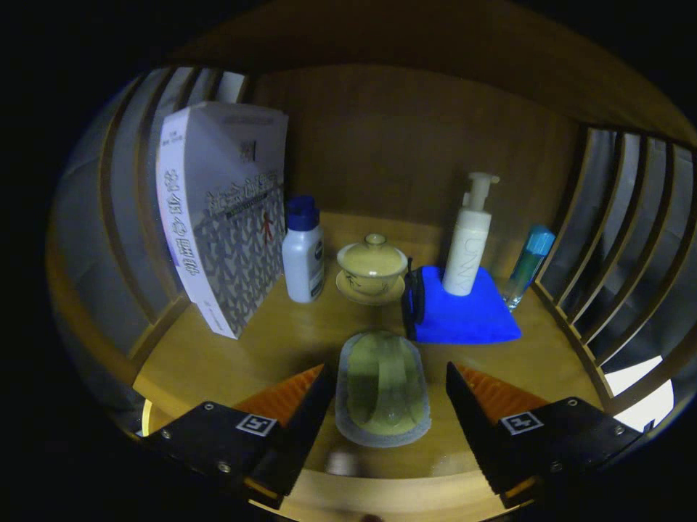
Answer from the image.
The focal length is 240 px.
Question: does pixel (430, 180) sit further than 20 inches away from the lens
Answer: Nope.

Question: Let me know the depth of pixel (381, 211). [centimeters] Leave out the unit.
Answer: 34.4

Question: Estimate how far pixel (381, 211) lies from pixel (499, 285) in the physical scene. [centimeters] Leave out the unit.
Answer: 24.4

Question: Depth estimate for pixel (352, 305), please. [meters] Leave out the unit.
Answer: 0.288

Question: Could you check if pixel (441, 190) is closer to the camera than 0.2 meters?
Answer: Nope.

